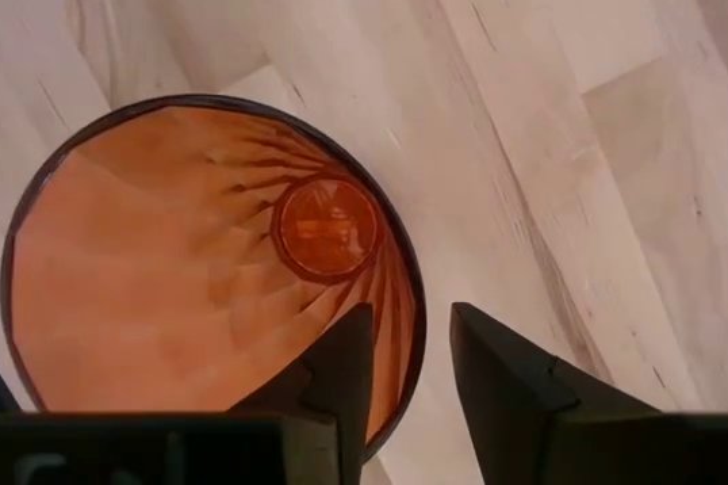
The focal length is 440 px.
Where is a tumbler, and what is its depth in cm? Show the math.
Location: (206, 255)
Edge pixels: (8, 232), (423, 300)
Span in the image = √((423 - 8)² + (300 - 232)²) = 421 px
Physical span ≈ 23.7 cm
Depth = focal length · physical span / span in the image = 440 · 23.7 / 421 = 24.8 cm
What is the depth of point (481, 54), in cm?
22.5
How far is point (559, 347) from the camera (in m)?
0.25
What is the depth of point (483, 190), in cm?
23.6
